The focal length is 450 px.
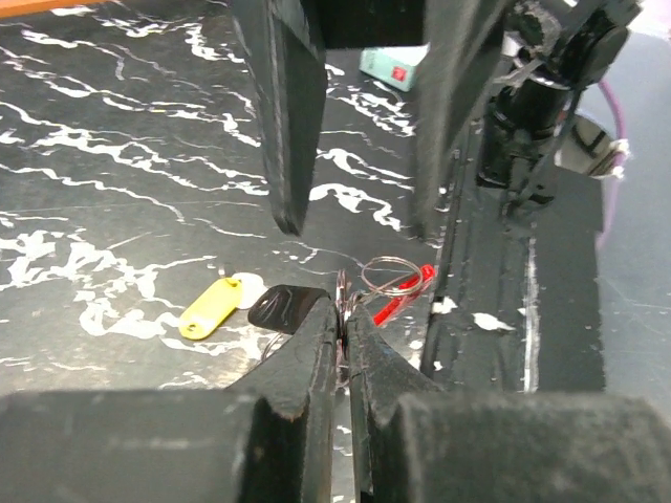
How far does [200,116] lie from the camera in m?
0.400

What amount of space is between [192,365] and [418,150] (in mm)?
221

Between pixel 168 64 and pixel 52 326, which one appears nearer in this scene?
pixel 52 326

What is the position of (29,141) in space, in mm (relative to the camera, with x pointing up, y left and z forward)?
(87, 242, 364)

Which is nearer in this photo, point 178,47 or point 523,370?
point 523,370

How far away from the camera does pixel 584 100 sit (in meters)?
0.483

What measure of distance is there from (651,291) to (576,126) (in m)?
0.192

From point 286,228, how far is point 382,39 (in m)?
0.083

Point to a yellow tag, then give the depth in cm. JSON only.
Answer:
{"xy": [210, 307], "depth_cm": 29.9}

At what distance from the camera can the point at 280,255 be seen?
0.331 m

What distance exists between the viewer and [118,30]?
455mm

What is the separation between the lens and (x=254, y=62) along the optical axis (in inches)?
4.54

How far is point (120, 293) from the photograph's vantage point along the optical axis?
0.987 feet

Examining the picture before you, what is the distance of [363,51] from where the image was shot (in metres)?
0.445

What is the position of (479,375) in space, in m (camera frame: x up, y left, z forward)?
(-0.083, -0.096, 0.297)

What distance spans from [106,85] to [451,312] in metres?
0.357

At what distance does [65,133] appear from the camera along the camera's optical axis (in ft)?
1.222

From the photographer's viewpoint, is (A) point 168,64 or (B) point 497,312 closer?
(B) point 497,312
